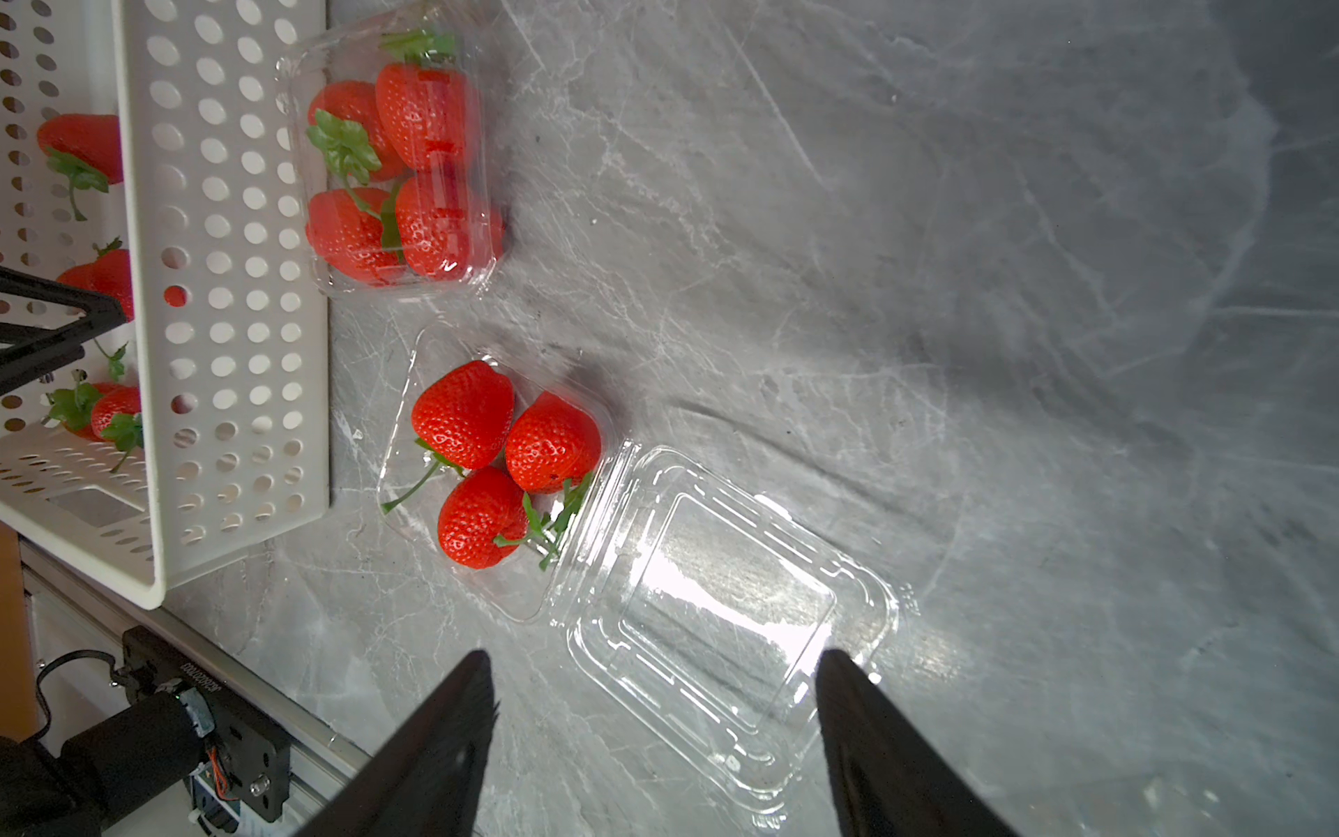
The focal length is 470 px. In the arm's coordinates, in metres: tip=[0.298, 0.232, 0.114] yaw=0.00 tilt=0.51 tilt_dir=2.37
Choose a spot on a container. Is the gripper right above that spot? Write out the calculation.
Container: at (699, 600)
Where the gripper would land: (753, 514)
Gap right in the picture ≈ -0.022 m
Gap up in the picture ≈ -0.038 m
Picture right, in the arm's axes = (cos(yaw), sin(yaw)) = (cos(0.00), sin(0.00)) = (1.000, 0.000)
Picture up, in the arm's axes = (-sin(yaw), cos(yaw)) = (0.000, 1.000)
Move = gap right × picture right + gap up × picture up = -0.022 × (1.000, 0.000) + (-0.038) × (0.000, 1.000) = (-0.022, -0.038) m
New position = tip + move = (0.298, 0.232) + (-0.022, -0.038) = (0.276, 0.194) m
Distance to move = √((-0.022)² + (-0.038)²) = 0.044 m
Lined up (within 0.02 m)? 0.044 ≥ 0.02, so no
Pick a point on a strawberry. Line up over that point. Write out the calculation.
Strawberry: at (481, 515)
Where the gripper would land: (753, 514)
Gap right in the picture ≈ -0.111 m
Gap up in the picture ≈ -0.005 m
Picture right, in the arm's axes = (cos(yaw), sin(yaw)) = (cos(0.00), sin(0.00)) = (1.000, 0.000)
Picture up, in the arm's axes = (-sin(yaw), cos(yaw)) = (0.000, 1.000)
Move = gap right × picture right + gap up × picture up = -0.111 × (1.000, 0.000) + (-0.005) × (0.000, 1.000) = (-0.111, -0.005) m
New position = tip + move = (0.298, 0.232) + (-0.111, -0.005) = (0.187, 0.227) m
Distance to move = √((-0.111)² + (-0.005)²) = 0.111 m
Lined up to begin with (within 0.02 m)? 0.111 ≥ 0.02, so no
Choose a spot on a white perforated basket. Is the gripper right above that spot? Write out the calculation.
White perforated basket: at (169, 62)
Where the gripper would land: (753, 514)
Gap right in the picture ≈ -0.223 m
Gap up in the picture ≈ 0.168 m
Picture right, in the arm's axes = (cos(yaw), sin(yaw)) = (cos(0.00), sin(0.00)) = (1.000, 0.000)
Picture up, in the arm's axes = (-sin(yaw), cos(yaw)) = (0.000, 1.000)
Move = gap right × picture right + gap up × picture up = -0.223 × (1.000, 0.000) + 0.168 × (0.000, 1.000) = (-0.223, 0.168) m
New position = tip + move = (0.298, 0.232) + (-0.223, 0.168) = (0.075, 0.400) m
Distance to move = √((-0.223)² + 0.168²) = 0.279 m
Lined up (within 0.02 m)? 0.279 ≥ 0.02, so no
